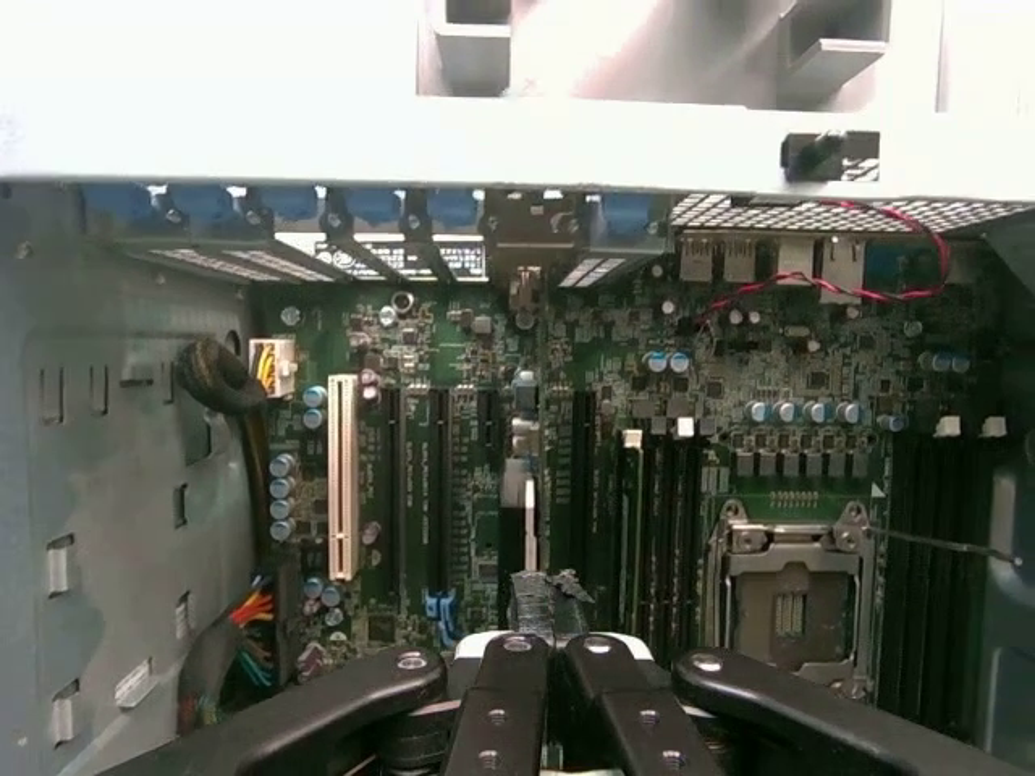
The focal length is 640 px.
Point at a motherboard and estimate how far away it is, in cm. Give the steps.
Pixel: (670, 448)
Opposite edges: (271, 461), (895, 467)
Span in pixels = √((895 - 271)² + (467 - 461)²) = 624 px
Real span ≈ 27.4 cm
Depth = focal length × real span / span in pixels = 640 × 27.4 / 624 = 28.1 cm
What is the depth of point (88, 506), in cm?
16.8
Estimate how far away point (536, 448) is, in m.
0.204
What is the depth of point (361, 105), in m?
0.120
